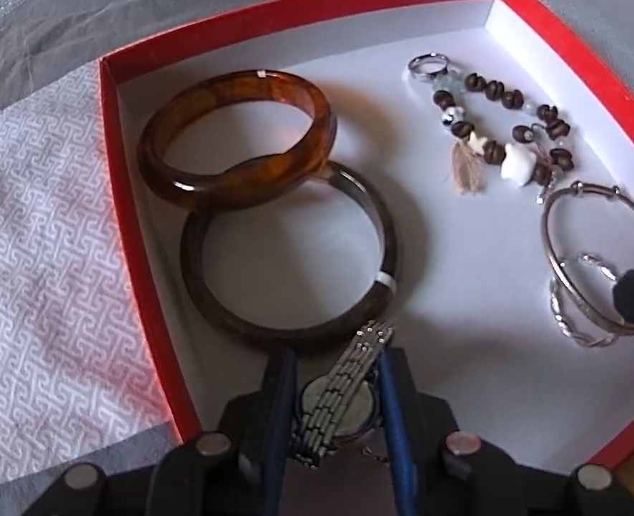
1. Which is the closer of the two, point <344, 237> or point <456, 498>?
Point <456, 498>
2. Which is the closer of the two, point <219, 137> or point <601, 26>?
Point <219, 137>
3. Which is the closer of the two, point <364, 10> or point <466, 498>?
Point <466, 498>
